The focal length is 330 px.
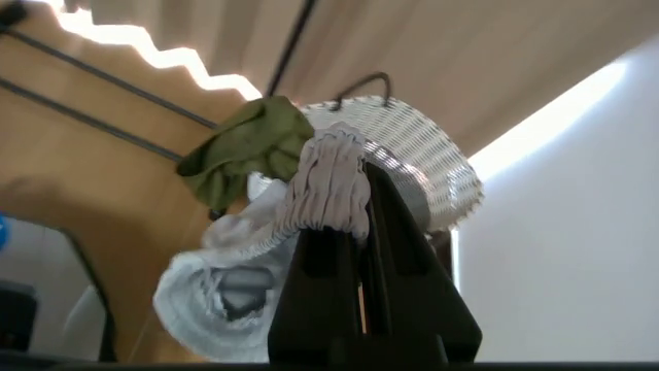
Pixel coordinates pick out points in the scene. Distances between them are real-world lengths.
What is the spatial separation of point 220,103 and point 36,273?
664 mm

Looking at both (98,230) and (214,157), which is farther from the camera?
(98,230)

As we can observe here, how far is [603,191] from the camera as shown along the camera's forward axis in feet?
2.494

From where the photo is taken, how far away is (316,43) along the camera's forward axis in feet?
3.366

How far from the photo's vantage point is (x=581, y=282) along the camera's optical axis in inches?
28.81

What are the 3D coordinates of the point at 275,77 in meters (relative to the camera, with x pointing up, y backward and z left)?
(0.360, -1.097, 0.174)

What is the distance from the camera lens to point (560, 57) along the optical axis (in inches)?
36.92

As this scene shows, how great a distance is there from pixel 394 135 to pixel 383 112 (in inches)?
2.60

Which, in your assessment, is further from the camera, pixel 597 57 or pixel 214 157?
pixel 597 57

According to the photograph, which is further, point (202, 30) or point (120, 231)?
point (202, 30)

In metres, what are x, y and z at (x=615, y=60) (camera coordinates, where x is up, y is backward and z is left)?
(0.320, -0.832, -0.720)

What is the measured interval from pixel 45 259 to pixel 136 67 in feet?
2.088

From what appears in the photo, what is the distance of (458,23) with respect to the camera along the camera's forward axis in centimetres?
90.9

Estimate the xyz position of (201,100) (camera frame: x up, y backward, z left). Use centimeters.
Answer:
(26.3, -100.9, 38.5)

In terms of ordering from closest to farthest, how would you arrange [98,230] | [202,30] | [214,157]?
[214,157] → [98,230] → [202,30]

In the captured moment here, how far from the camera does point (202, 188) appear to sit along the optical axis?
64.5cm

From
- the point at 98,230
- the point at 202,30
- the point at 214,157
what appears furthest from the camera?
the point at 202,30

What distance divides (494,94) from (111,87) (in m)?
1.156

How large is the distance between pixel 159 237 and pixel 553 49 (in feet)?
3.840

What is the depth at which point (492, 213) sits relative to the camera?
102.6 cm

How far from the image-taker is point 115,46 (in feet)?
3.132

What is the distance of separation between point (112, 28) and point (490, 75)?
115.4 cm

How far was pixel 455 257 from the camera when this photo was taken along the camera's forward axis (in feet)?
3.570
